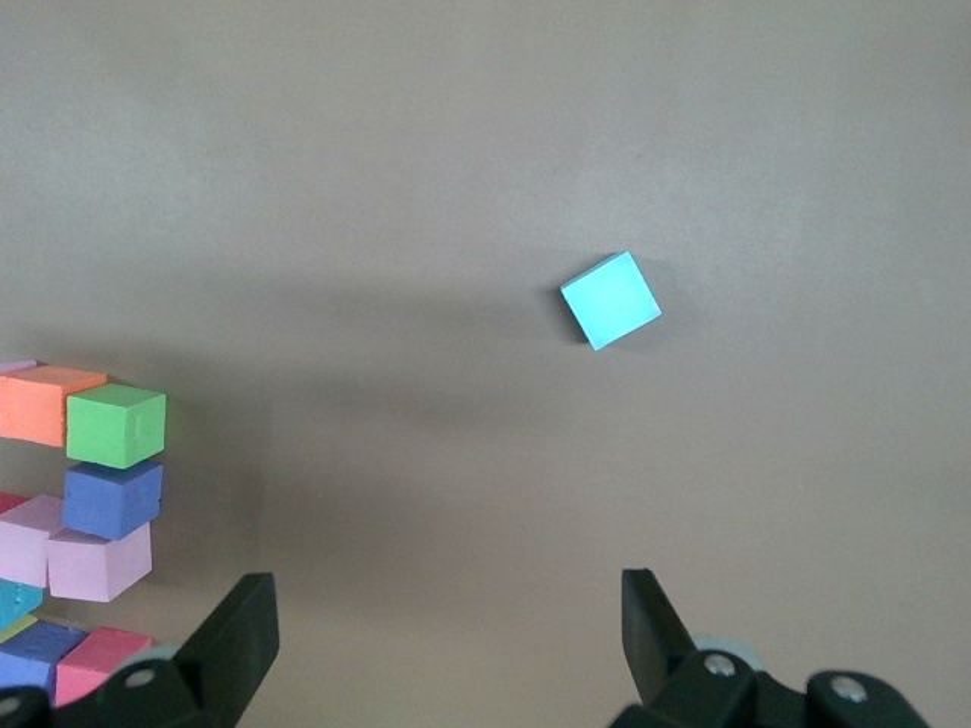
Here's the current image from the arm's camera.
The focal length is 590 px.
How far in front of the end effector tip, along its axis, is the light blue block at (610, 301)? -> 31.9 centimeters
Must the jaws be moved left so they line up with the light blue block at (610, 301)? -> no
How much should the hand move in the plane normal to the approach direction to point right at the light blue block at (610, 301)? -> right 11.2 centimeters, up 7.6 centimeters
